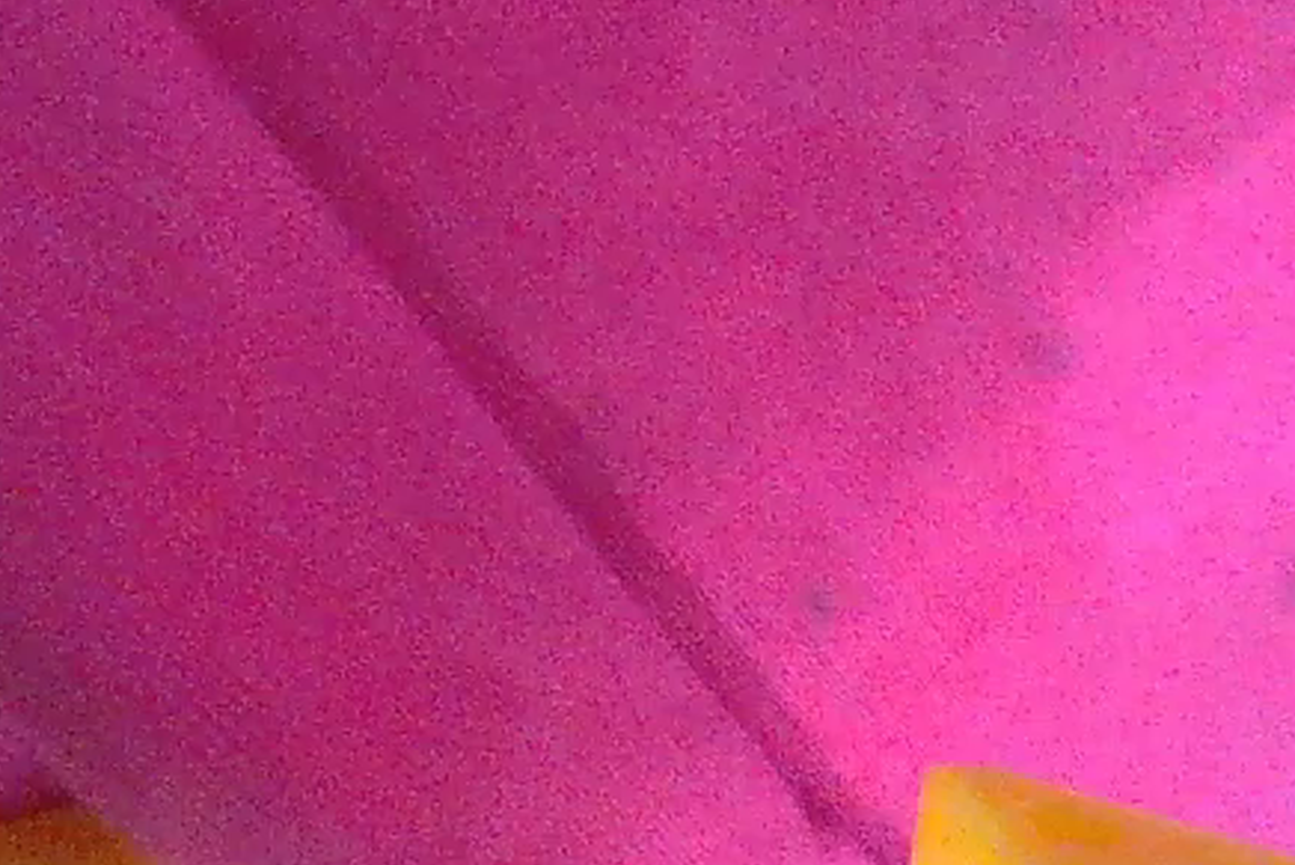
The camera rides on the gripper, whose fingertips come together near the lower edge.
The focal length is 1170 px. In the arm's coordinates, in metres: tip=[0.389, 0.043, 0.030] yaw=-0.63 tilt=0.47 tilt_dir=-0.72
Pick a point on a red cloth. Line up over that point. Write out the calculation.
Red cloth: pixel (479, 295)
Where the gripper would land: (516, 713)
Error right in the image ~ -0.001 m
Error up in the image ~ 0.041 m
Image right, in the arm's axes = (cos(yaw), sin(yaw)) = (cos(-0.63), sin(-0.63)) = (0.808, -0.589)
Image up, in the arm's axes = (-sin(yaw), cos(yaw)) = (0.589, 0.808)
Move = error right * image right + error up * image up = -0.001 * (0.808, -0.589) + 0.041 * (0.589, 0.808) = (0.023, 0.034) m
Target = tip + move = (0.389, 0.043) + (0.023, 0.034) = (0.412, 0.077) m
Length of the move = sqrt(0.023**2 + 0.034**2) = 0.041 m
Lined up before the move (within 0.02 m)? 0.041 >= 0.02, so no
